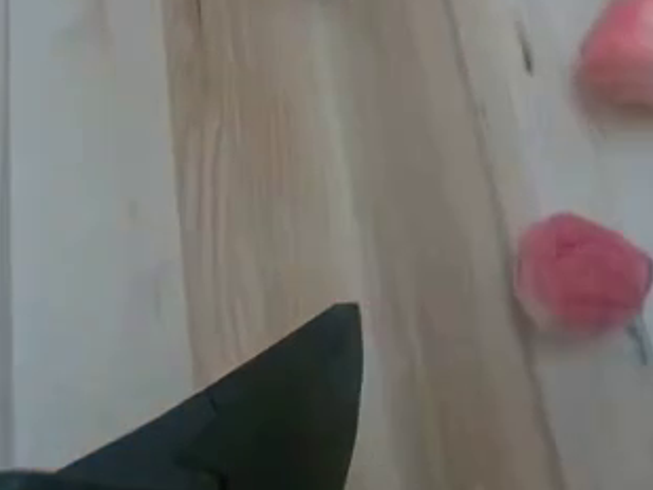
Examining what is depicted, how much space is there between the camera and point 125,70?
195mm

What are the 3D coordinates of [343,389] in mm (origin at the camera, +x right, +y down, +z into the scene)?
(3, 19, 94)

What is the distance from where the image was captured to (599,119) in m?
0.159

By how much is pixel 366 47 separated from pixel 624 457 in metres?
0.118

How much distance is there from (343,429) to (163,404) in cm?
8.6

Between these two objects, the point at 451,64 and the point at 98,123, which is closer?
the point at 451,64

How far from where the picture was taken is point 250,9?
0.190m

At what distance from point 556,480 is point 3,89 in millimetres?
174

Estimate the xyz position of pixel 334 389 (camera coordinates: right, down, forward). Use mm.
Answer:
(2, 19, 91)

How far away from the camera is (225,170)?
18.0cm

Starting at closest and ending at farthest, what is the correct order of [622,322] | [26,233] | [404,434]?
[622,322]
[404,434]
[26,233]

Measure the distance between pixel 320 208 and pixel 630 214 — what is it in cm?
7.5

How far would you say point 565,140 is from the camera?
0.160 meters

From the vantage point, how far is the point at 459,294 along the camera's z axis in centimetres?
15.8

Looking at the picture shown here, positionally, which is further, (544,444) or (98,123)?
(98,123)

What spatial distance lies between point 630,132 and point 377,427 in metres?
0.092

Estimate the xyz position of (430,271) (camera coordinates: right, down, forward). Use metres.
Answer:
(0.025, 0.006, 0.161)

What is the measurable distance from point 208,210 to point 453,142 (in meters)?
0.063

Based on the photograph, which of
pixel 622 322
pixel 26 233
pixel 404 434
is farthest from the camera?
pixel 26 233

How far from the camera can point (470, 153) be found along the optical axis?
0.165 m

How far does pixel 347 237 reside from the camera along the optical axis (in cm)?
16.8

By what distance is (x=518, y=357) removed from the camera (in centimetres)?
15.2

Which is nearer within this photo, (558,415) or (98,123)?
(558,415)
